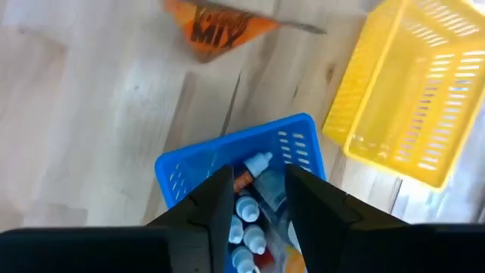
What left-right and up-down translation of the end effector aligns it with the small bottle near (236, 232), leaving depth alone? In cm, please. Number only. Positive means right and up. [-1.4, -8.3]
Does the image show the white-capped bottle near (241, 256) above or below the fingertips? below
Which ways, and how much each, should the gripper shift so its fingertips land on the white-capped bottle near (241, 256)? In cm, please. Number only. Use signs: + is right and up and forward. [-1.0, -10.4, +5.5]
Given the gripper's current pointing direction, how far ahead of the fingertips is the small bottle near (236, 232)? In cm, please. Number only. 5.8
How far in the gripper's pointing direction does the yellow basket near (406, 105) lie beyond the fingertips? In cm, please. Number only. 15.6
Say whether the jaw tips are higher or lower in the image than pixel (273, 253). higher
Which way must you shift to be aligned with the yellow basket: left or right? right
